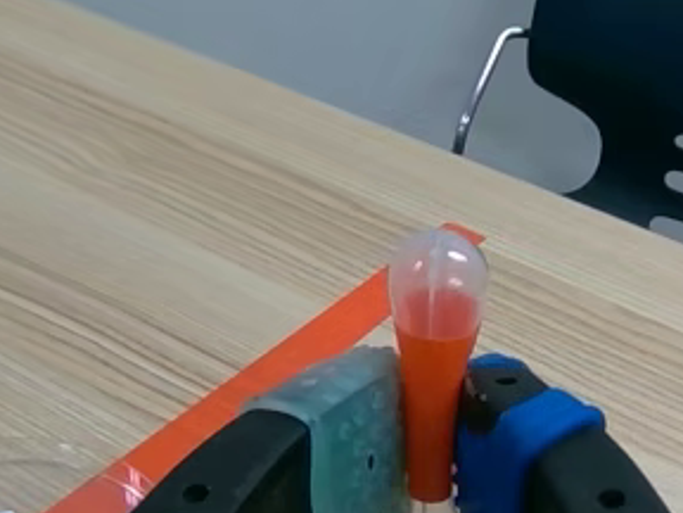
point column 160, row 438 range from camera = 11 inches.
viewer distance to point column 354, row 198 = 17 inches.
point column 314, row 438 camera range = 4 inches.
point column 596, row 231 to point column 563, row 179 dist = 27 inches.
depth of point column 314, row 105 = 20 inches.
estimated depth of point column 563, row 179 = 43 inches.
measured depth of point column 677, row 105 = 37 inches.
